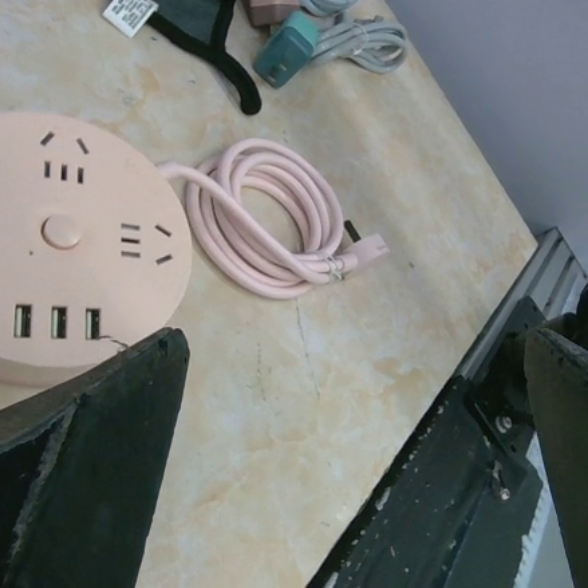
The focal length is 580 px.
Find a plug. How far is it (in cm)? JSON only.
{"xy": [287, 52], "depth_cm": 41.7}
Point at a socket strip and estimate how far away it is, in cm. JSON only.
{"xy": [38, 232], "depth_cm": 22.0}
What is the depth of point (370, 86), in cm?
56.0
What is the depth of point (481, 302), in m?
0.535
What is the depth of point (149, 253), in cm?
24.5
